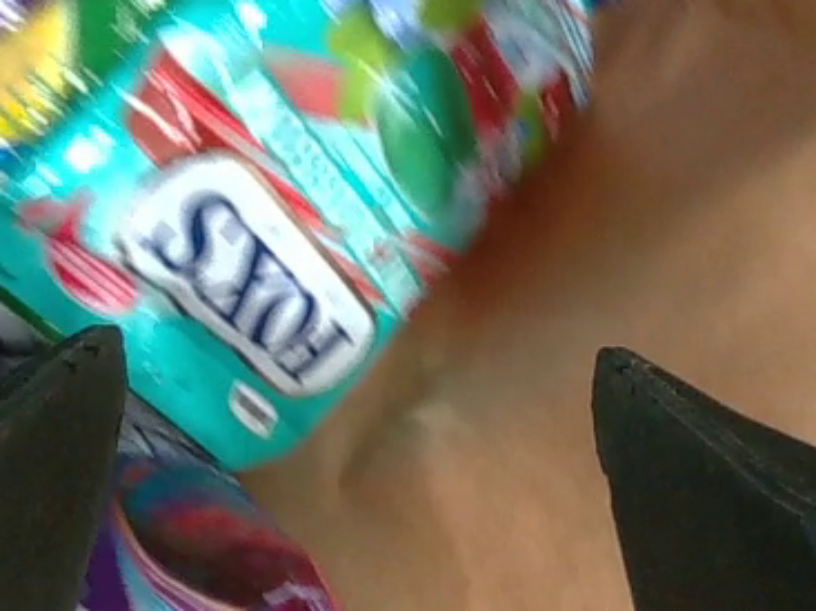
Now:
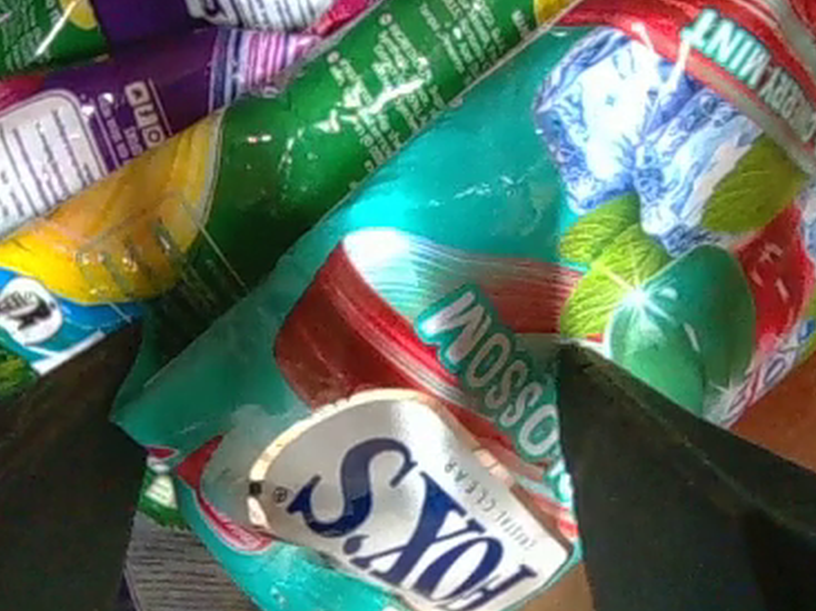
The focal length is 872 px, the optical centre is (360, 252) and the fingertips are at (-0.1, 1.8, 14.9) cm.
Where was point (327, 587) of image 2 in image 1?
[185, 353]
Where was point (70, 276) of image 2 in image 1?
out of view
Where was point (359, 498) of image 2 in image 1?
[196, 239]
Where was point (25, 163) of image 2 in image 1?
out of view
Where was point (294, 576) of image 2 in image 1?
[157, 342]
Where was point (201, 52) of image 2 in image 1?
out of view
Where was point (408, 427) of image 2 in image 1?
[230, 182]
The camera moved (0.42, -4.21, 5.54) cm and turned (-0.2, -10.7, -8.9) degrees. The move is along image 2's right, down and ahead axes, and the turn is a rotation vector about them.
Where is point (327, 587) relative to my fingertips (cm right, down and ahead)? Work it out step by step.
Match in image 1: (185, 353)
Lens distortion: small
Corrected for the turn = (185, 353) rotated by (0.2, 10.7, 8.9) degrees = (337, 333)
Disparity in y = 333 - 587 = -254 px
Pixels from centre = 333 - 252 = 81 px
Depth = (focal length * move down - pixels from centre * move ahead) / disparity = (872 * (-4.21) - 81 * 5.54) / (-254) = (-3671.12 - 448.74) / (-254) = -4119.86 / (-254) = 16.2 cm
Right of the camera = (x - centre x) * depth / focal length = (327 - 360) * 16.2 / 872 = -0.6 cm
Down from the camera = (y - centre y) * depth / focal length = (587 - 252) * 16.2 / 872 = 6.2 cm
Offset = (right, down, depth) - fingertips = (-0.6, 6.2, 16.2) - (-0.1, 1.8, 14.9) = (-0.5, 4.4, 1.3) cm
Between the fingers? no
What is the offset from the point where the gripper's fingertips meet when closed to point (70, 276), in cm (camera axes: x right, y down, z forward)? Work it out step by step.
Match in image 1: out of view, so can't triangulate
Depth: about 14.0 cm
Right of the camera = (x - centre x) * depth / focal length = (70 - 360) * 14.0 / 872 = -4.7 cm
Down from the camera = (y - centre y) * depth / focal length = (276 - 252) * 14.0 / 872 = 0.4 cm
Offset = (right, down, depth) - fingertips = (-4.7, 0.4, 14.0) - (-0.1, 1.8, 14.9) = (-4.6, -1.4, -0.9) cm
Between the fingers? maybe
